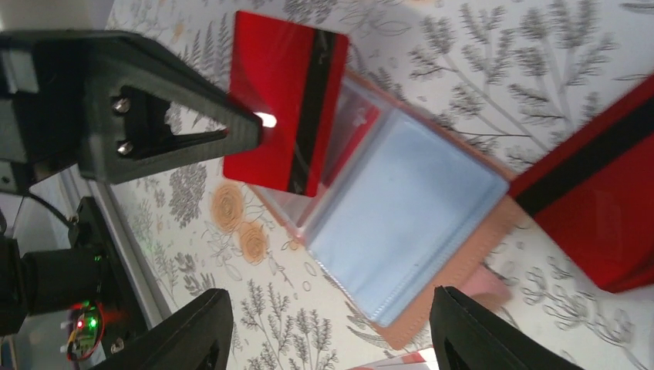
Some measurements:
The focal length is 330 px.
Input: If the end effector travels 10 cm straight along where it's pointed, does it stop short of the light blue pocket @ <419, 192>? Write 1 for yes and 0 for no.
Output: 0
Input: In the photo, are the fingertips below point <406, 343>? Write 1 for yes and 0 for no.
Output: 0
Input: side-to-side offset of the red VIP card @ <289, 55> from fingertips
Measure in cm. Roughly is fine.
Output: Left by 2 cm
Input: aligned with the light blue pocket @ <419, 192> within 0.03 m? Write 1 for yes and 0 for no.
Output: 0
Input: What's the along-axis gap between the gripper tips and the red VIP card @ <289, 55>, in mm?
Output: About 90 mm
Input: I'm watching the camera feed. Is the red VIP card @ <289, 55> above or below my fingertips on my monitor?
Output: Above
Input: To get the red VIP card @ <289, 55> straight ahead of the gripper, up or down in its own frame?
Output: Up
